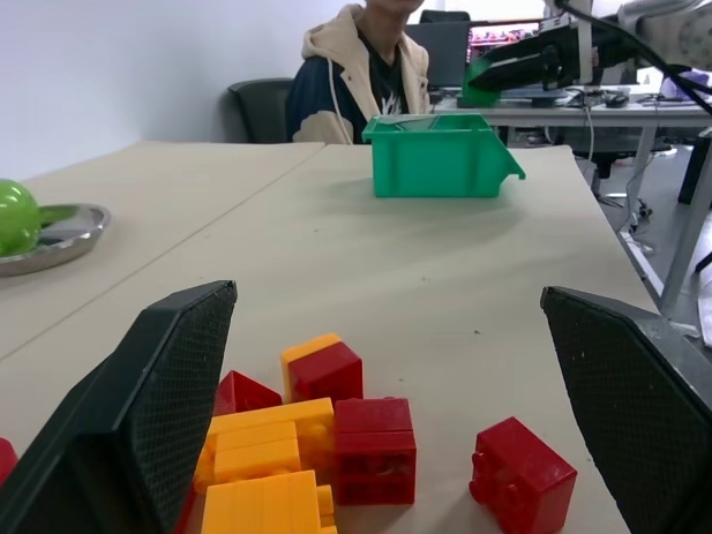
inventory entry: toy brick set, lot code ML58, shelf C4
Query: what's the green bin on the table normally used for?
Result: holding or sorting small items
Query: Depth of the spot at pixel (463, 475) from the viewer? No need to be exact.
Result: Estimated at 195 millimeters.
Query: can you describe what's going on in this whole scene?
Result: a gripper with two dark textured fingers is reaching over a pale table with red and yellow-orange toy blocks on it. further back there's a green plastic bin, a metal dish with something shiny and green, and a person sitting at the table in a cream and navy hooded jacket. another robot arm and a desk with screens are in the background.
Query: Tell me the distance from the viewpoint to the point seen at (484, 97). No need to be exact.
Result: That's 494 millimeters.
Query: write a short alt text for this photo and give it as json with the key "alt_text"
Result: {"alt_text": "gripper fingers above red and yellow-orange toy blocks on a table, with a green bin and a seated person behind"}
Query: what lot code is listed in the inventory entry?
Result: the lot code listed is ML58.
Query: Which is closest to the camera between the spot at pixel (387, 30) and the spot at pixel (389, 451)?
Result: It's the spot at pixel (389, 451).
